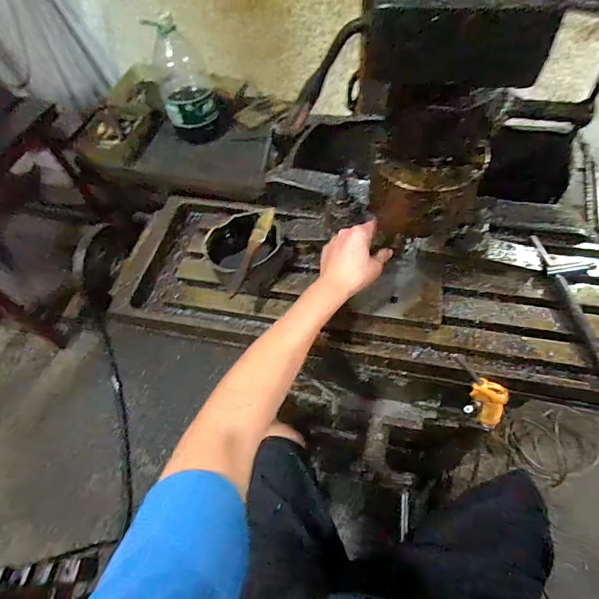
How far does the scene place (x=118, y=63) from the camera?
5.786ft

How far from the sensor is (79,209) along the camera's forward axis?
1722 millimetres

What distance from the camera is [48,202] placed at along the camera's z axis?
159.3 centimetres

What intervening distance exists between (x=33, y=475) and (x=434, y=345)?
64.82 inches

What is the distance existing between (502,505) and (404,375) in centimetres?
25.7

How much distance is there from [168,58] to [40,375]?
4.139 ft

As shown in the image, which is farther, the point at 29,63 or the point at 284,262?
the point at 29,63

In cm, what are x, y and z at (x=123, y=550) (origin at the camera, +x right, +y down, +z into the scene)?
(-11.0, 16.0, 24.5)

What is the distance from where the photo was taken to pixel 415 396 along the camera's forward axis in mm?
612

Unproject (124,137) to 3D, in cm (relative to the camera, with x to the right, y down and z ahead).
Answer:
(-62.2, -57.7, 146.6)

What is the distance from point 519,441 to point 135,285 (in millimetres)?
1238

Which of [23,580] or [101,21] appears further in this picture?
[101,21]

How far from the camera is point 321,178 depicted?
0.654 meters

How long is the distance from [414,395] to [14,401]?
1.567m

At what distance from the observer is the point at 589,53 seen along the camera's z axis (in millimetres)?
1213

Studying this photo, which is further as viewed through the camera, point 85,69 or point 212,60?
point 85,69

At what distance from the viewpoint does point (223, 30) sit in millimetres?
1608

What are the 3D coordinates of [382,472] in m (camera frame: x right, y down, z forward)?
(0.136, 0.283, 0.609)

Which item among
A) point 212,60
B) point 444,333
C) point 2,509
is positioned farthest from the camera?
point 212,60

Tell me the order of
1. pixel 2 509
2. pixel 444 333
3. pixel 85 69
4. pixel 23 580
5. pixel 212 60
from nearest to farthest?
pixel 444 333 < pixel 23 580 < pixel 2 509 < pixel 212 60 < pixel 85 69

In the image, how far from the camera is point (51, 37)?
5.714 feet

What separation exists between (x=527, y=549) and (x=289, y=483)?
1.175 ft

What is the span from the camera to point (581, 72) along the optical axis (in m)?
1.248
